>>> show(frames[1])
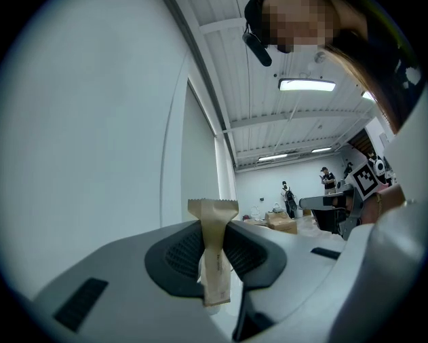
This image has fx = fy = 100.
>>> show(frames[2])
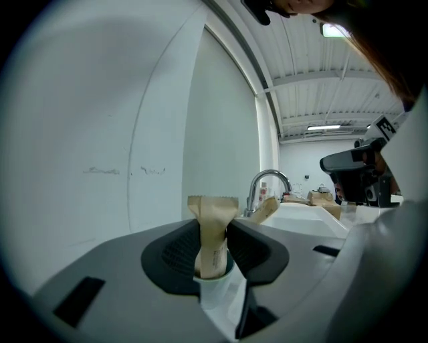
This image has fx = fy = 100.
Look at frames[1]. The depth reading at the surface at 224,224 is 0.10 meters.
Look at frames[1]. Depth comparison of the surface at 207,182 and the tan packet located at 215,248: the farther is the surface at 207,182.
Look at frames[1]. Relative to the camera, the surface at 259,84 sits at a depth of 1.43 meters.
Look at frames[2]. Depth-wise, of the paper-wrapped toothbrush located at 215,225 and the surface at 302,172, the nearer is the paper-wrapped toothbrush located at 215,225.
